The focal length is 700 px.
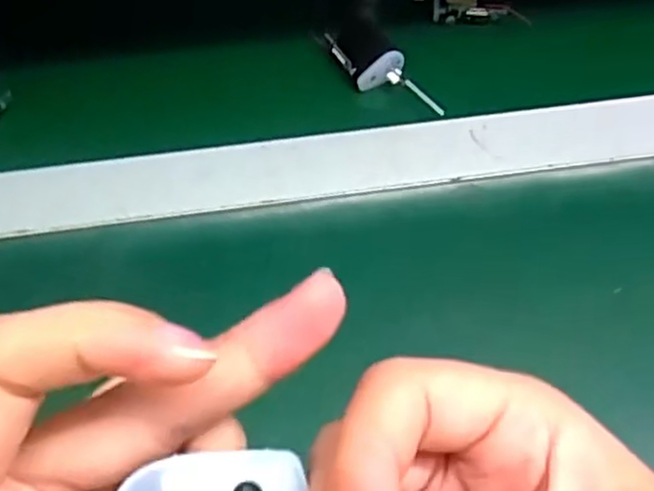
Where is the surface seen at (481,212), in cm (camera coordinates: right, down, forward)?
(8.9, -1.9, 40.4)

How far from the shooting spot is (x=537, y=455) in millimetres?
143

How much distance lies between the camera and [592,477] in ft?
0.465

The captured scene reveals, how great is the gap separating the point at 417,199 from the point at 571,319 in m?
0.108

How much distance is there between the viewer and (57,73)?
19.14 inches

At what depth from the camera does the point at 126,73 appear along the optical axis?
500 mm

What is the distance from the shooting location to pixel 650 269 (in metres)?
0.391

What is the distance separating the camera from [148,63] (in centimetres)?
49.9

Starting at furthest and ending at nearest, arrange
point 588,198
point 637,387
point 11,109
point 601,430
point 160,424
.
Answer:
1. point 11,109
2. point 588,198
3. point 637,387
4. point 601,430
5. point 160,424

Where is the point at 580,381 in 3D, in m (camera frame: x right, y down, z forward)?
(0.134, 0.072, 0.372)

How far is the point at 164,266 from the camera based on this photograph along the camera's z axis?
38.6cm

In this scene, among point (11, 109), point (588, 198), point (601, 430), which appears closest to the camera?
point (601, 430)

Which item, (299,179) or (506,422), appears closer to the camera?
(506,422)

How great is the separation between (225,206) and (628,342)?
0.776 ft

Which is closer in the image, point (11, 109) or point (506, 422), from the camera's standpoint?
point (506, 422)

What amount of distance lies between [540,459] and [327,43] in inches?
15.46

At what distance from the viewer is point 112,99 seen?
0.502 m

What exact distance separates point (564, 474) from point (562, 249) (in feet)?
0.898

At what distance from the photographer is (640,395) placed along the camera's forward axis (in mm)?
369

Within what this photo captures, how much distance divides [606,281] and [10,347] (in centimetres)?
34.3

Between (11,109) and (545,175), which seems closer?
(545,175)

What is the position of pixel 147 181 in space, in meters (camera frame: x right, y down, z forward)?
(-0.107, -0.038, 0.420)

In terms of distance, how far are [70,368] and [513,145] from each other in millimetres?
368
